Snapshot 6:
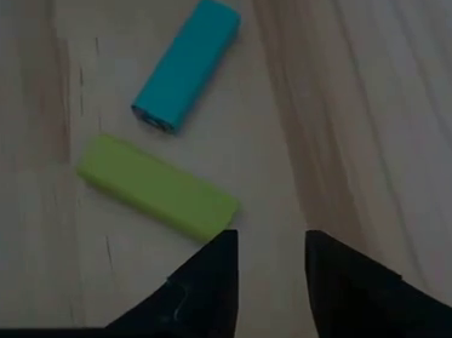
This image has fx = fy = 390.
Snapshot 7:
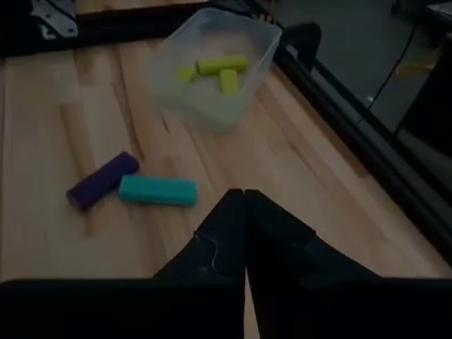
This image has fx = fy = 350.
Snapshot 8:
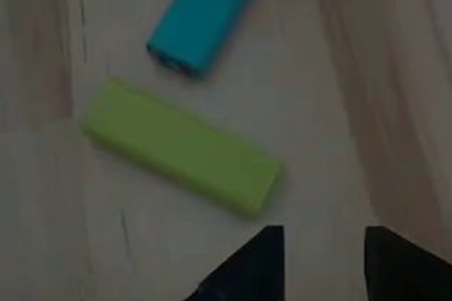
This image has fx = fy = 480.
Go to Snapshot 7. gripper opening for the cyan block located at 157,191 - 2.7 cm.
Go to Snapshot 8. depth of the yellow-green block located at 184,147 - 17.7 cm.
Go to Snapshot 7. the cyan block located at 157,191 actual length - 7.6 cm.
